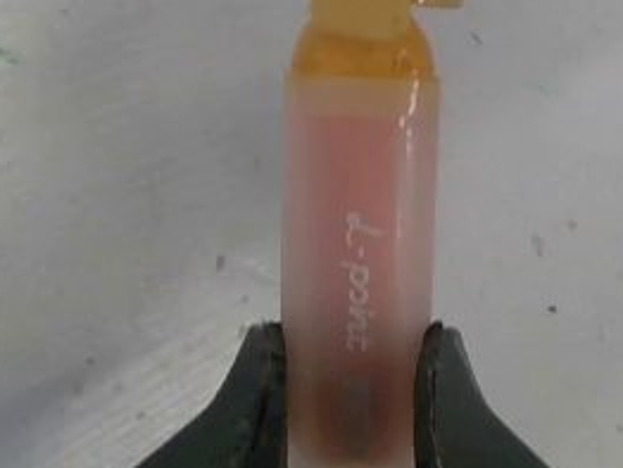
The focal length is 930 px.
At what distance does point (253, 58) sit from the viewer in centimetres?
23.9

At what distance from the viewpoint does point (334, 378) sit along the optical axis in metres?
0.136

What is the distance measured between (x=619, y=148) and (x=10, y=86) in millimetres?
185

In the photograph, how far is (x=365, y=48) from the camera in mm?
130

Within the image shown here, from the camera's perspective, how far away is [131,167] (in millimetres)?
226

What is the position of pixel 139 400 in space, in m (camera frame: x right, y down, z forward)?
(-0.040, 0.039, 0.226)

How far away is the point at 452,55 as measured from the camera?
26.5 cm

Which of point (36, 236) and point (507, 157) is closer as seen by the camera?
point (36, 236)

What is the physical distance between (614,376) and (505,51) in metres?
0.110

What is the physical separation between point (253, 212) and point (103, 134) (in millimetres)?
41

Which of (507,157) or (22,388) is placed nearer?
(22,388)

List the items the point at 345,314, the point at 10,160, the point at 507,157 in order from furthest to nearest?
the point at 507,157, the point at 10,160, the point at 345,314

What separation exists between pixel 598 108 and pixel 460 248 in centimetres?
7.0

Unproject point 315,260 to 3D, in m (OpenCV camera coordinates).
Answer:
(0.001, 0.004, 0.135)

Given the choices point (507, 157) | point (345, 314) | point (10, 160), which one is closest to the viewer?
point (345, 314)

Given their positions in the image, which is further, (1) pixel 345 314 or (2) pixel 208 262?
(2) pixel 208 262

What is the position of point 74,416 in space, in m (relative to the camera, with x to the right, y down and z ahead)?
(-0.053, 0.041, 0.220)

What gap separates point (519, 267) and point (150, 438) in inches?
4.60

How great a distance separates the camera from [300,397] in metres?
0.114

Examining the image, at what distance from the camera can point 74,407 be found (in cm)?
22.0

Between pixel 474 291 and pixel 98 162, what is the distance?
0.111 metres

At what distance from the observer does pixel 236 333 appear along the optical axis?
237 mm

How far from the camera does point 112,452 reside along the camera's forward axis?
0.224 metres
